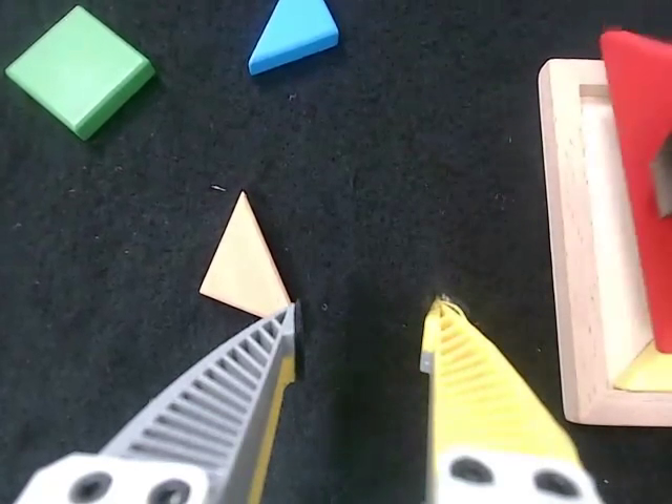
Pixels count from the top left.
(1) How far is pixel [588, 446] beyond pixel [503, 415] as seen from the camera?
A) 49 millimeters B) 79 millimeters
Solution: A
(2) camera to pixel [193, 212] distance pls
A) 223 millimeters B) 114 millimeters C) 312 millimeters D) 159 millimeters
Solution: D
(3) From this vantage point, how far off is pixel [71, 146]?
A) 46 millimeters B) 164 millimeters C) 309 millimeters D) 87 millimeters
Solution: B
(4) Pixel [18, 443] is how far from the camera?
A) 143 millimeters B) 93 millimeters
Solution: A
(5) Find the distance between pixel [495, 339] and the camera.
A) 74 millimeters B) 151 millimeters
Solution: B
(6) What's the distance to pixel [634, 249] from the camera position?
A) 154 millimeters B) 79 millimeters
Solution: A
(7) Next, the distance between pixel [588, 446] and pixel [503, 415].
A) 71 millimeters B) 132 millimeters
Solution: A
